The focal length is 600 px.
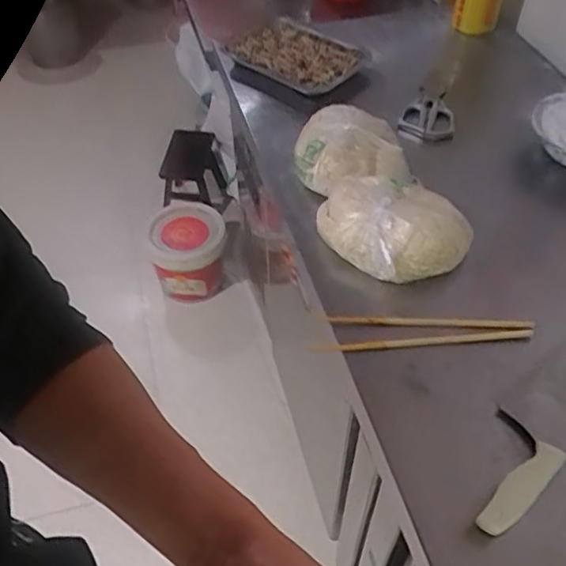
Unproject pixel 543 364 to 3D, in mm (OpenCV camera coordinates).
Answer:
(297, 92, 683)

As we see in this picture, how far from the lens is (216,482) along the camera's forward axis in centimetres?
38.9

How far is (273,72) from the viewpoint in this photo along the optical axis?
1.01 meters

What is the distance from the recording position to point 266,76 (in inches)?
39.80

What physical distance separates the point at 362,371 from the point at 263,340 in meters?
1.00

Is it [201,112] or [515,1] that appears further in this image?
[201,112]

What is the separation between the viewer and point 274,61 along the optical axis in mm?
1025

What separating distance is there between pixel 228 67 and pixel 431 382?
681 mm

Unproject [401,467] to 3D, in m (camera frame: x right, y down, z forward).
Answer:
(0.122, 0.189, 0.614)

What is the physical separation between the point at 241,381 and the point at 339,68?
95.2cm

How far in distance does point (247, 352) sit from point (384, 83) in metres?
0.89

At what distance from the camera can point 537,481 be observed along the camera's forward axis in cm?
60.5

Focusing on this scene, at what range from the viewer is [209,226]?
5.348 ft

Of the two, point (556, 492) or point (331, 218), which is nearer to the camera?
point (556, 492)

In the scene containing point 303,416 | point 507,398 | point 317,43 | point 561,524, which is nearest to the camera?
point 561,524

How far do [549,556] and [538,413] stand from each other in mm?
142

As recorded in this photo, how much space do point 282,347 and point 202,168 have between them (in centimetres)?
73.8

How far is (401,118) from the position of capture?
0.93 m

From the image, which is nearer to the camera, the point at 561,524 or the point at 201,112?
the point at 561,524

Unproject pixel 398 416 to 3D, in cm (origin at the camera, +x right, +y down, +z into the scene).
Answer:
(12.5, 14.5, 64.9)

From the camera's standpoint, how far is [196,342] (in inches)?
69.16

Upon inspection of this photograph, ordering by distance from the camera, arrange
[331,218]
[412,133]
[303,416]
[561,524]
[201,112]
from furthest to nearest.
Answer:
1. [201,112]
2. [303,416]
3. [412,133]
4. [331,218]
5. [561,524]

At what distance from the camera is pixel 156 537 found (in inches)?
15.06
